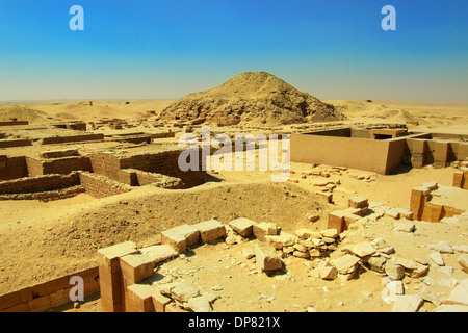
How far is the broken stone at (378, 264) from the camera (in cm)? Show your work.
Edge pixels: (367, 261), (386, 261)
True size ≈ 27.4 cm
Apparent size = 386 - 367 = 19 px
Focal length ≈ 320 px
Depth = focal length * true size / apparent size = 320 * 27.4 / 19 = 461.5 cm
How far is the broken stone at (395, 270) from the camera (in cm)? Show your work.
Edge pixels: (383, 266), (404, 274)
True size ≈ 29.7 cm
Apparent size = sqrt((404 - 383)^2 + (274 - 266)^2) = 22 px
Depth = focal length * true size / apparent size = 320 * 29.7 / 22 = 432.0 cm
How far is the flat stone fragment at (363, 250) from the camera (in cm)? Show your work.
Edge pixels: (351, 252), (373, 246)
True size ≈ 33.5 cm
Apparent size = sqrt((373 - 351)^2 + (252 - 246)^2) = 23 px
Depth = focal length * true size / apparent size = 320 * 33.5 / 23 = 466.1 cm
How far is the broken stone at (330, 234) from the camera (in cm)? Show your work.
Edge pixels: (320, 233), (338, 233)
True size ≈ 30.3 cm
Apparent size = 338 - 320 = 18 px
Depth = focal length * true size / apparent size = 320 * 30.3 / 18 = 538.7 cm
